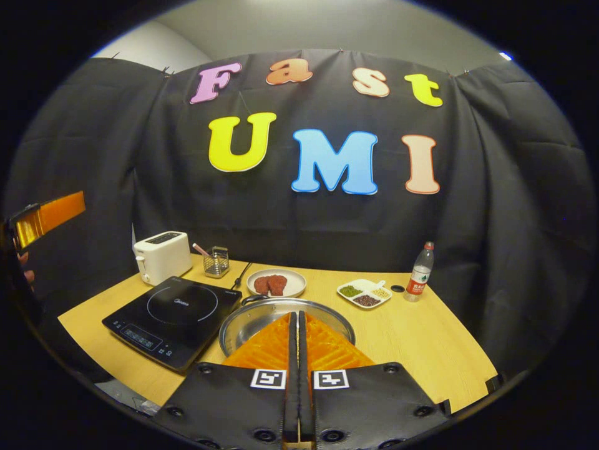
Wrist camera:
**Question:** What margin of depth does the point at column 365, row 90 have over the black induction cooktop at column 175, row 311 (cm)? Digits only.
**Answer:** 34.8

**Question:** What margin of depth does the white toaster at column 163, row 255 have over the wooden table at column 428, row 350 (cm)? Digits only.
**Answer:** 23.1

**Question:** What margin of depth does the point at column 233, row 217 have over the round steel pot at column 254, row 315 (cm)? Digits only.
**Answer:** 47.5

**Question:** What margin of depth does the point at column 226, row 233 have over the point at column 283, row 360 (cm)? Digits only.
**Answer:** 82.5

